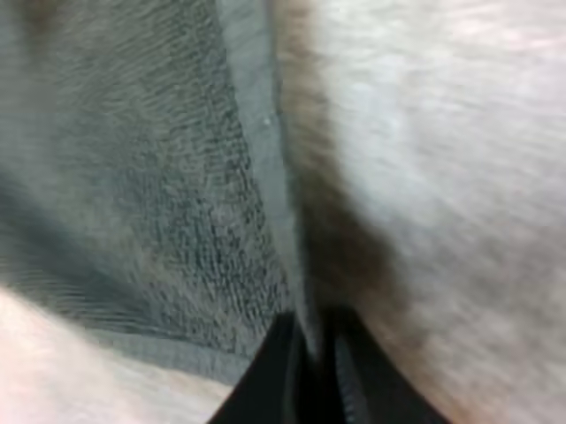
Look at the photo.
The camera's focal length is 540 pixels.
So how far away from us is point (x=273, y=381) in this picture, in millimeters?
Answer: Close to 74 millimeters.
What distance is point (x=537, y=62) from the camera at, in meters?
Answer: Somewhere near 0.084 meters.
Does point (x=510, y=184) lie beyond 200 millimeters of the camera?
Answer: no
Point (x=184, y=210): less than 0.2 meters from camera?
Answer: yes
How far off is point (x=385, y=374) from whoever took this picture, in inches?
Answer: Close to 3.0 inches.
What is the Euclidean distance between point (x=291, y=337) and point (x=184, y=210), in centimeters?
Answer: Roughly 6.3 centimeters.
